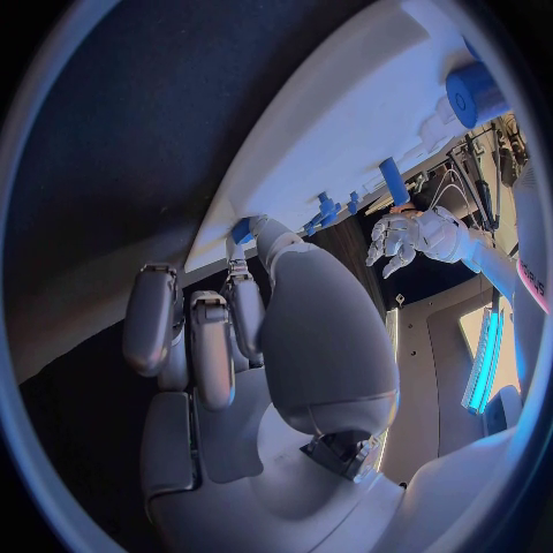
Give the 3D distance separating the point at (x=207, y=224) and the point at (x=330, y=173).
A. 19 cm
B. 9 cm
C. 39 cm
B.
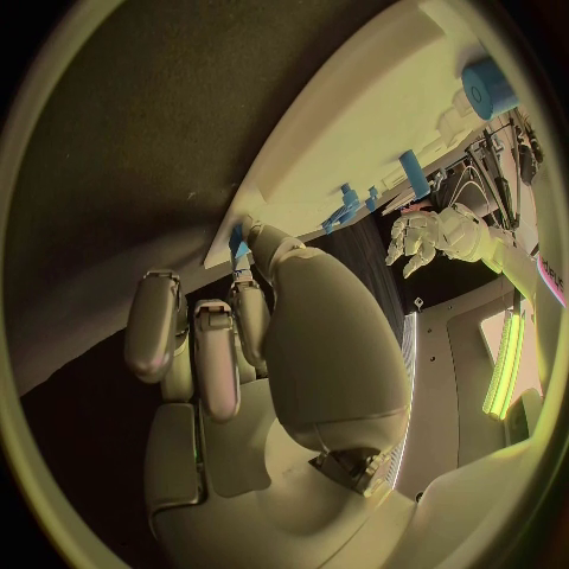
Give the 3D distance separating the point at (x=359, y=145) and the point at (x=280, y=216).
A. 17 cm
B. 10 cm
B.
